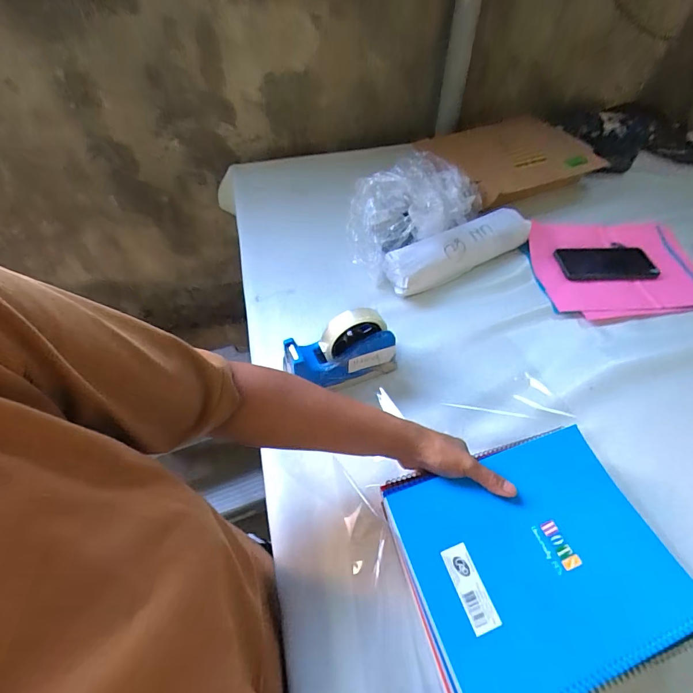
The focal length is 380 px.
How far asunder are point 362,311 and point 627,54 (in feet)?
3.36

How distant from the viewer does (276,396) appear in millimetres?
382

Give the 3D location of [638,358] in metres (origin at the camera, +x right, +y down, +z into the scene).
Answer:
(0.455, 0.019, 0.598)

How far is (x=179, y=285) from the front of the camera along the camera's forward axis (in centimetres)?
124.7

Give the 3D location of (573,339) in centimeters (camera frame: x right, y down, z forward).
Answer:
(36.6, -1.2, 61.8)

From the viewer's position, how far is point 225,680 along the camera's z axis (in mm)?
220

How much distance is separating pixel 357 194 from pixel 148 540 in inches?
24.56

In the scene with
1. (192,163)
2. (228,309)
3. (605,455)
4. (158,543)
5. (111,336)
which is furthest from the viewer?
(228,309)

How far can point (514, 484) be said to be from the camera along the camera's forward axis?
417 millimetres

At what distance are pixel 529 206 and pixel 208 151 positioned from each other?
0.79m

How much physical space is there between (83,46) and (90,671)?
42.34 inches

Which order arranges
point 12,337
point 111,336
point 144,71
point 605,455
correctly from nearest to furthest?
point 12,337
point 111,336
point 605,455
point 144,71

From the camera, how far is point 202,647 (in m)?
0.21

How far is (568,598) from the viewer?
361 mm

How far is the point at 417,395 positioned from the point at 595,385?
263 millimetres

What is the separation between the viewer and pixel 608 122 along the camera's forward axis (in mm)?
972

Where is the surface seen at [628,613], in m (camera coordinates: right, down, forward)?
(0.258, 0.244, 0.351)

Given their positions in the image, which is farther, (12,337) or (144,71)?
(144,71)

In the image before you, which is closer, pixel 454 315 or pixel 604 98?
pixel 454 315

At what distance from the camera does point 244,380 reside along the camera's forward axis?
1.224ft

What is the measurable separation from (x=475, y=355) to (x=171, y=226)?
0.97 m

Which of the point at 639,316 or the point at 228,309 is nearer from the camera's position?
the point at 639,316

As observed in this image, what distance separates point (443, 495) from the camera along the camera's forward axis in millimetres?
403
